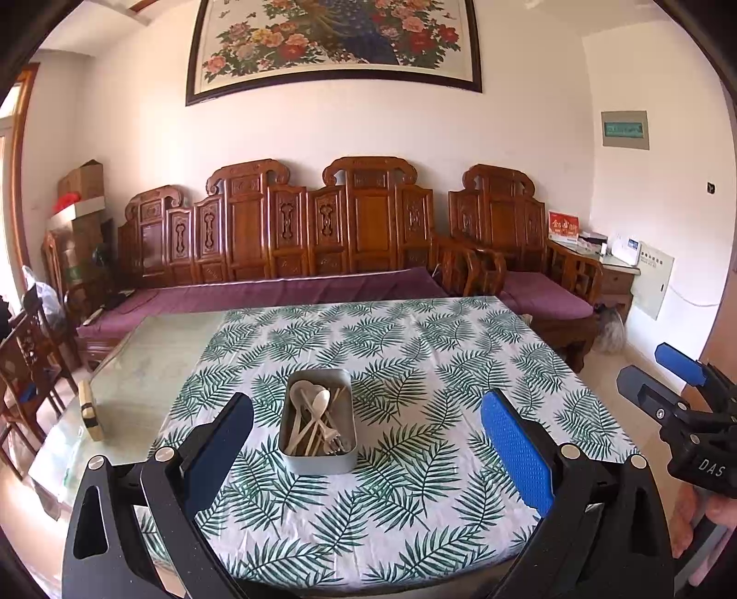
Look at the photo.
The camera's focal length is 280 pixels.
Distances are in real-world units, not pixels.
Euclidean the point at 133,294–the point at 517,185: 8.2 feet
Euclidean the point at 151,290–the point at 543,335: 7.1 feet
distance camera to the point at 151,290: 4.5 feet
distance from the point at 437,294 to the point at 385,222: 1.7 feet
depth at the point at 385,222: 4.8 feet
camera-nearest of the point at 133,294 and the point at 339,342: The point at 339,342
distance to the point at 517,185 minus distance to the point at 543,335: 1.2 feet
